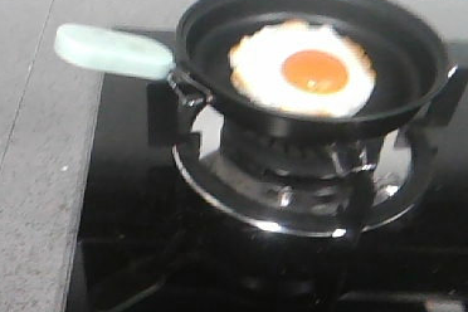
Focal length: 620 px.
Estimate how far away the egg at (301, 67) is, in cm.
38.5
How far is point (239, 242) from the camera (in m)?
0.384
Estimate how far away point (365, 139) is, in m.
0.340
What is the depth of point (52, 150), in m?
0.446
